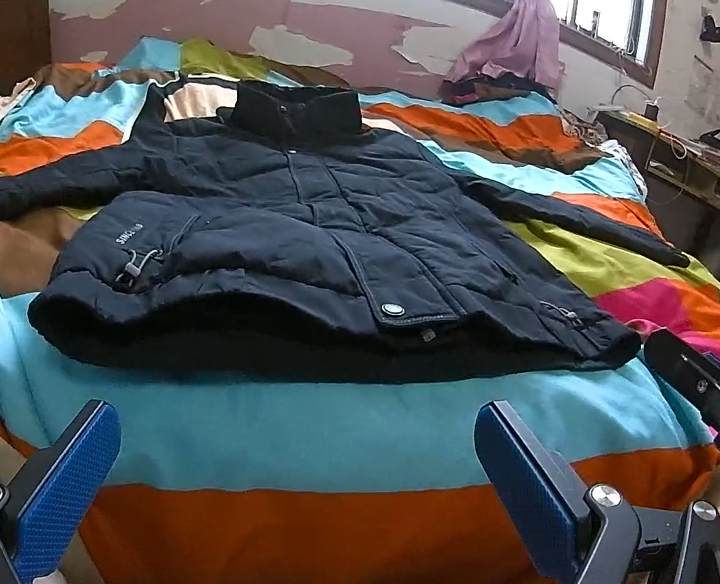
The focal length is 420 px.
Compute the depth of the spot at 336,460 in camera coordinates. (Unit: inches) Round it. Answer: 9 inches.
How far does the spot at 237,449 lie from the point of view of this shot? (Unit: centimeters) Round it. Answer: 21 centimeters.
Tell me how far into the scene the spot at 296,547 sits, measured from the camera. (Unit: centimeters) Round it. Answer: 21 centimeters.
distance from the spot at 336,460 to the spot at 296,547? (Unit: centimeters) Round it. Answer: 6 centimeters.
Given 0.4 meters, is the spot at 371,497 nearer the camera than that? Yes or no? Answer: Yes.
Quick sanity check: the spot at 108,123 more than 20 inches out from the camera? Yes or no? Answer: Yes.
